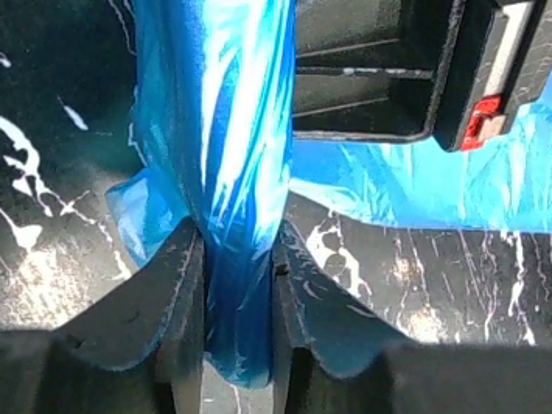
The spot at pixel column 164, row 403 or the spot at pixel column 20, row 218: which one is farther away from the camera? Tell me briefly.
The spot at pixel column 20, row 218, it's more distant.
What is the depth value of the spot at pixel column 170, row 61 in meters? Tell me briefly.
0.122 m from the camera.
The spot at pixel column 145, row 394 or the spot at pixel column 150, row 304, farther from camera? Tell me briefly.
The spot at pixel column 150, row 304 is further.
Identify whichever of the spot at pixel column 41, row 206 and the spot at pixel column 347, row 214 lies farther from the camera. Tell me briefly.
The spot at pixel column 347, row 214, by depth.
Measure how far the spot at pixel column 20, row 218 and the spot at pixel column 41, row 206 are from each other. (Unit: meters) Tell me briefly.
I get 0.007 m.
